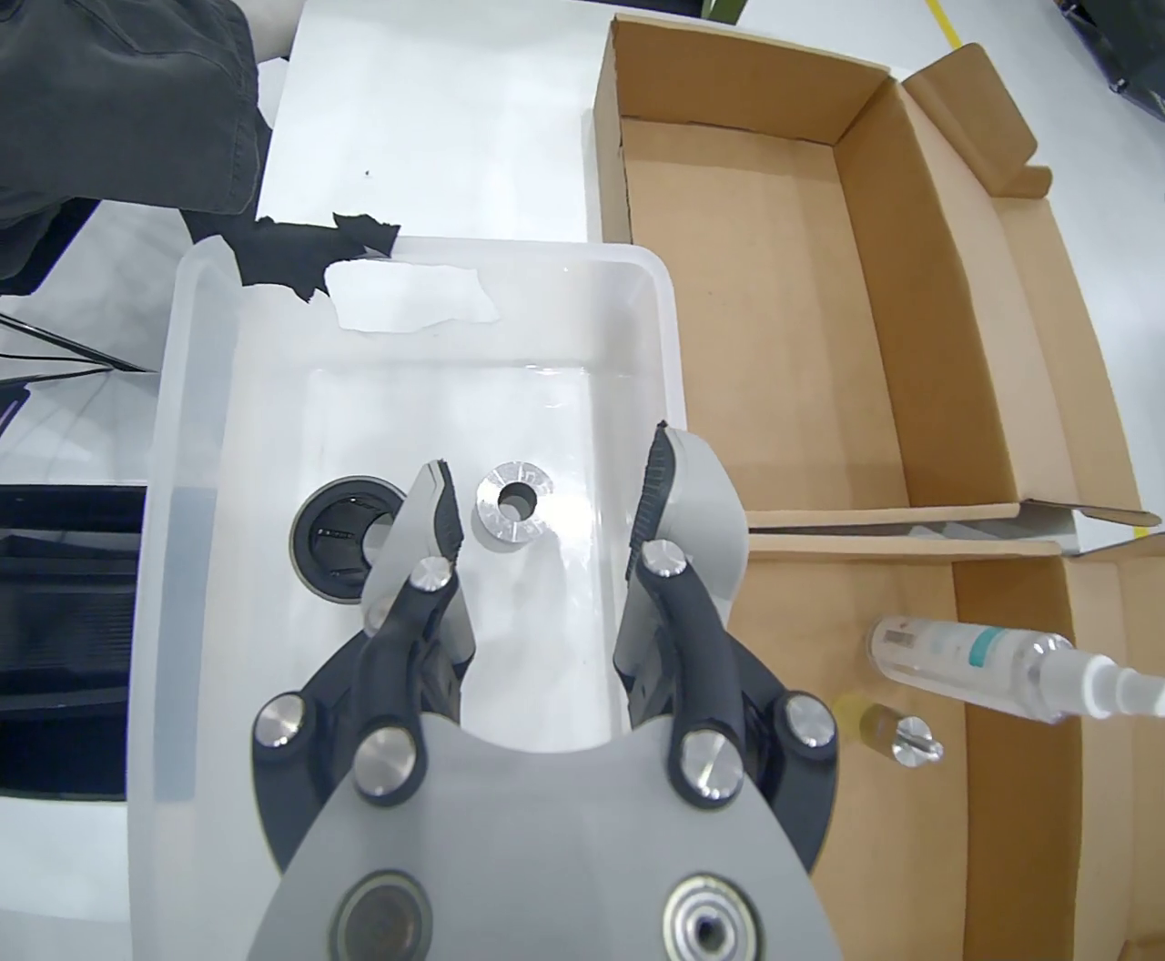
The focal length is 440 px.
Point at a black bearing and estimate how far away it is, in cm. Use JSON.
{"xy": [334, 538], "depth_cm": 19.9}
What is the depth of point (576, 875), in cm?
4.7
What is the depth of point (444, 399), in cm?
26.4
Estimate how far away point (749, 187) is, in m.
0.32
